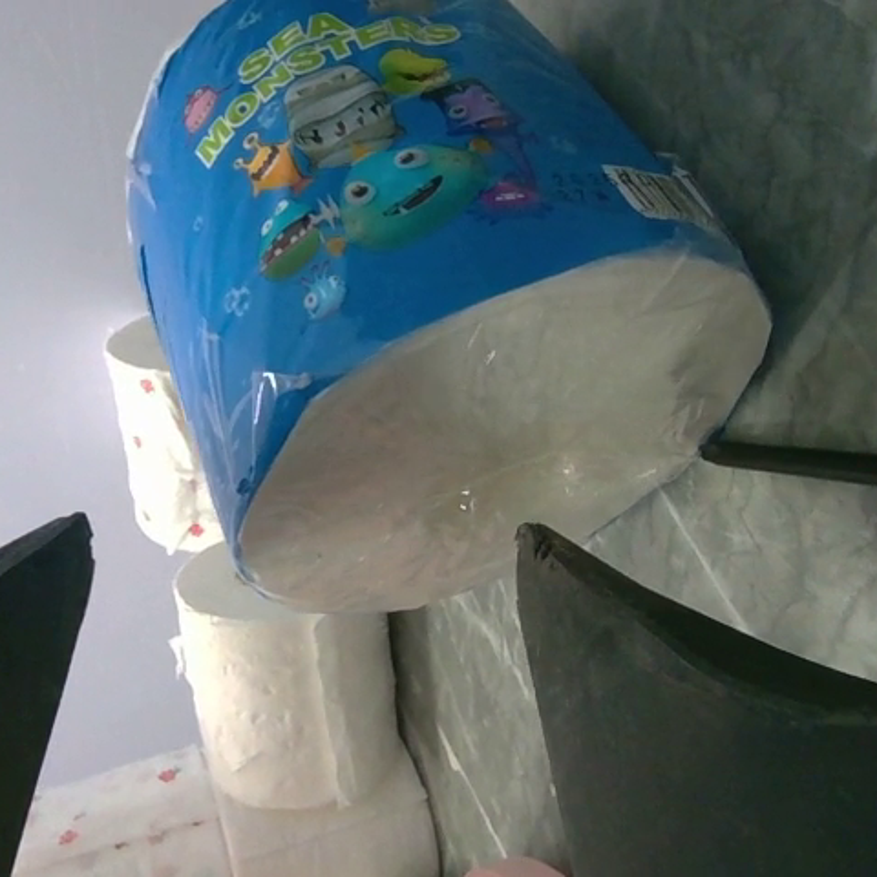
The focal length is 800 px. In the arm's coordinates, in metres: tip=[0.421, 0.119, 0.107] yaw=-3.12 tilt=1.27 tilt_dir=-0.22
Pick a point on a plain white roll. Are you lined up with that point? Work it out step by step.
Plain white roll: at (291, 684)
Spot straight below the gripper: (404, 511)
Gap right in the image: about -0.106 m
Gap up in the image: about -0.195 m
Image right, in the arm's axes = (cos(yaw), sin(yaw)) = (cos(-3.12), sin(-3.12)) = (-1.000, -0.022)
Image up, in the arm's axes = (-sin(yaw), cos(yaw)) = (0.022, -1.000)
Move = gap right * image right + gap up * image up = -0.106 * (-1.000, -0.022) + (-0.195) * (0.022, -1.000) = (0.102, 0.197) m
Target = tip + move = (0.421, 0.119) + (0.102, 0.197) = (0.523, 0.316) m
Length of the move = sqrt(0.102^2 + 0.197^2) = 0.222 m
Lined up (within 0.02 m)? 0.222 >= 0.02, so no
